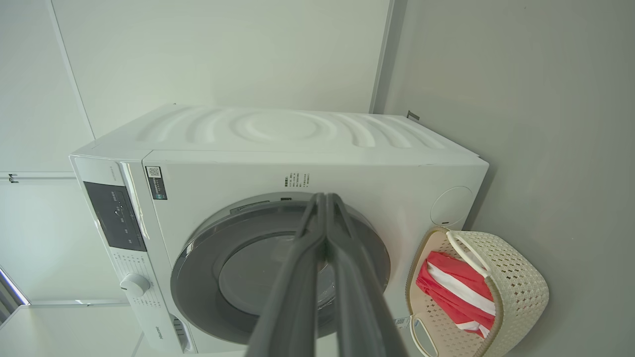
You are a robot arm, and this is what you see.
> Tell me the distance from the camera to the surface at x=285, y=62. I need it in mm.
around 922 mm
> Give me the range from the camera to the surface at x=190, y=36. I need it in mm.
around 854 mm
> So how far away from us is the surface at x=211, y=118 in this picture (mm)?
around 637 mm
